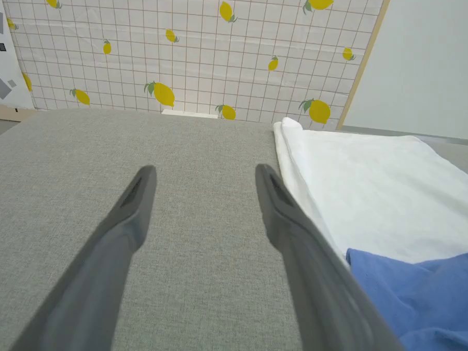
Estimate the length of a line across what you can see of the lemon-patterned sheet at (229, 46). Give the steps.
Physical span ≈ 125.2 cm
Opposite edges: (11, 30), (362, 56)
Span in pixels = sqrt((362 - 11)^2 + (56 - 30)^2) = 352 px
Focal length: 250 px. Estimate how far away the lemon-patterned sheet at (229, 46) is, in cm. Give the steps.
Distance = focal length * physical span / span in pixels = 250 * 125.2 / 352 = 88.9 cm
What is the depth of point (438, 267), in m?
0.205
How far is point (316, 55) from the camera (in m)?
0.840
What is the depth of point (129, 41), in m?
0.894
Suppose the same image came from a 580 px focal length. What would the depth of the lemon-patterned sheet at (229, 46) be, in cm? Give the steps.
Distance = focal length * physical span / span in pixels = 580 * 125.2 / 352 = 206.3 cm
